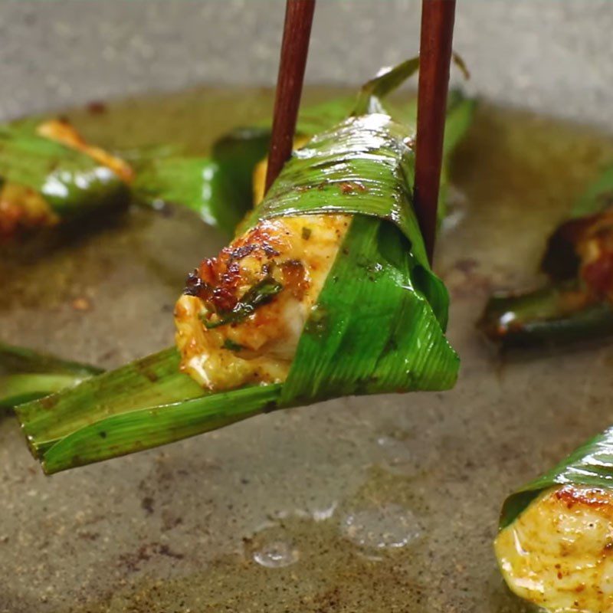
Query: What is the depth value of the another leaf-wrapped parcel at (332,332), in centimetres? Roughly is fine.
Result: 33 cm, roughly.
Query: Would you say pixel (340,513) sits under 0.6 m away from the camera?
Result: Yes.
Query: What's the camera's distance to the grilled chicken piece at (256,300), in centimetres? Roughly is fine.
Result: Its depth is about 33 cm.
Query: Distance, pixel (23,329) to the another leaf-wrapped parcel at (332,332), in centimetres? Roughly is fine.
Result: Straight line: 14 cm.
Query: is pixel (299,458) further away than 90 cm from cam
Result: No.
